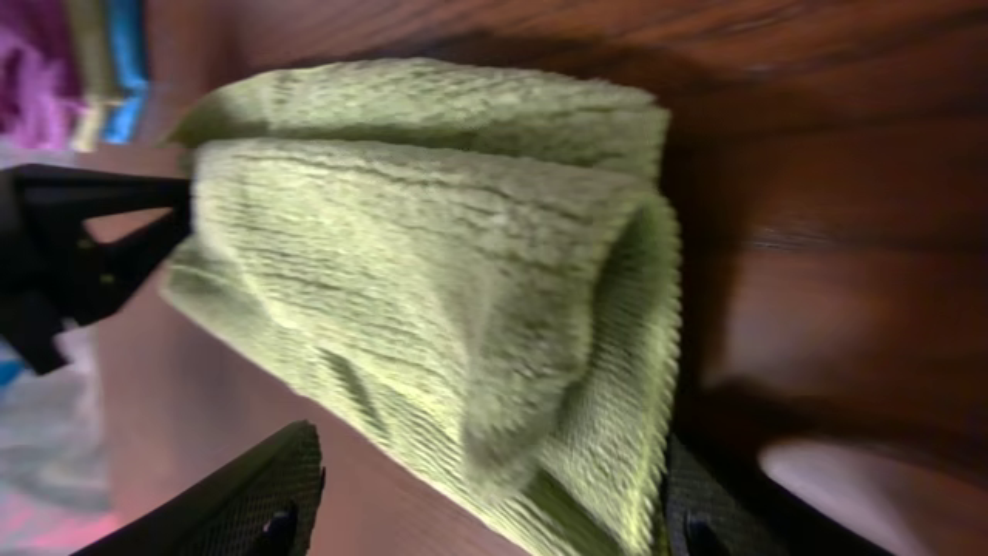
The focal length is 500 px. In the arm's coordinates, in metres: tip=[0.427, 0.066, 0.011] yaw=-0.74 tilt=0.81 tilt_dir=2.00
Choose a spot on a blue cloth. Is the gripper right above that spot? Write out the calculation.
Blue cloth: pixel (125, 25)
Going straight down, the gripper lands at: (488, 459)
Error right in the picture ≈ -0.409 m
Error up in the picture ≈ 0.183 m
Picture right, in the arm's axes = (cos(yaw), sin(yaw)) = (cos(-0.74), sin(-0.74)) = (0.738, -0.674)
Picture up, in the arm's axes = (-sin(yaw), cos(yaw)) = (0.674, 0.738)
Move = error right · picture right + error up · picture up = -0.409 · (0.738, -0.674) + 0.183 · (0.674, 0.738) = (-0.178, 0.411) m
Target = tip + move = (0.427, 0.066) + (-0.178, 0.411) = (0.249, 0.477) m
Distance to move = √((-0.178)² + 0.411²) = 0.448 m
Lined up (within 0.02 m)? 0.448 ≥ 0.02, so no
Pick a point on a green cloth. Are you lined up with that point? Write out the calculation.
Green cloth: pixel (426, 260)
Going straight down, the gripper lands at: (488, 459)
Error right in the picture ≈ -0.017 m
Error up in the picture ≈ 0.037 m
Picture right, in the arm's axes = (cos(yaw), sin(yaw)) = (cos(-0.74), sin(-0.74)) = (0.738, -0.674)
Picture up, in the arm's axes = (-sin(yaw), cos(yaw)) = (0.674, 0.738)
Move = error right · picture right + error up · picture up = -0.017 · (0.738, -0.674) + 0.037 · (0.674, 0.738) = (0.012, 0.039) m
Target = tip + move = (0.427, 0.066) + (0.012, 0.039) = (0.439, 0.105) m
Distance to move = √(0.012² + 0.039²) = 0.041 m
Lined up (within 0.02 m)? 0.041 ≥ 0.02, so no
